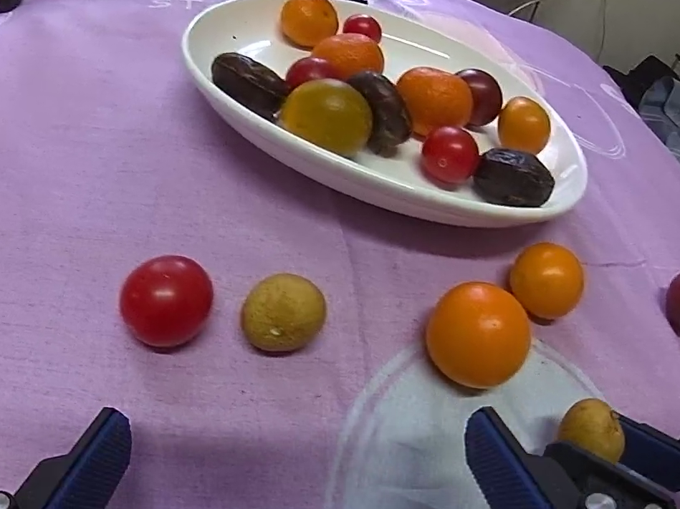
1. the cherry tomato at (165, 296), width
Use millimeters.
29 millimeters.
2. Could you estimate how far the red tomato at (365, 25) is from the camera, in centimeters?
28.3 centimeters.
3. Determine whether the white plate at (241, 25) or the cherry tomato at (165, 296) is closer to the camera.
The cherry tomato.
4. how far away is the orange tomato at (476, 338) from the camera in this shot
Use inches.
5.4 inches.
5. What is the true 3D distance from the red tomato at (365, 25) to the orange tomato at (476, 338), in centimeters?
26.1 centimeters.
